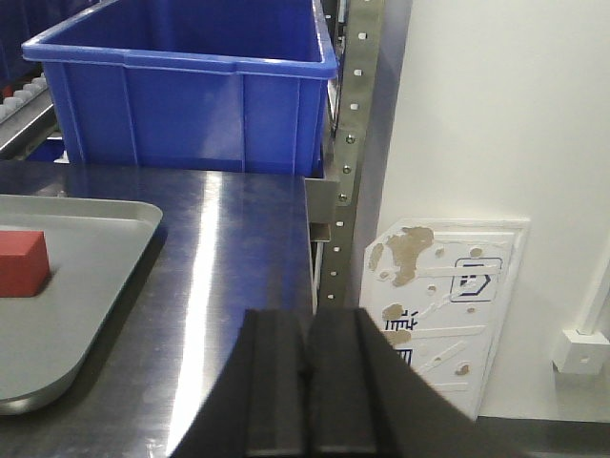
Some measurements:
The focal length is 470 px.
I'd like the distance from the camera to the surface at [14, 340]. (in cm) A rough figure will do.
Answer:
29 centimeters
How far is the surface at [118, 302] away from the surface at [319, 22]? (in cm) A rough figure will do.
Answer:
57 centimeters
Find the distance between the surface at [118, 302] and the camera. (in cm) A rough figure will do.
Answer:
34 centimeters
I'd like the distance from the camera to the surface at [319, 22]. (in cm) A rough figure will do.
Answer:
74 centimeters
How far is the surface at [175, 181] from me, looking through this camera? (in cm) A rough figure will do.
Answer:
55 centimeters
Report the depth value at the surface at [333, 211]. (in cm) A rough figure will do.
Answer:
64 centimeters
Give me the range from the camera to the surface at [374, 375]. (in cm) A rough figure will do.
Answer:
8 centimeters
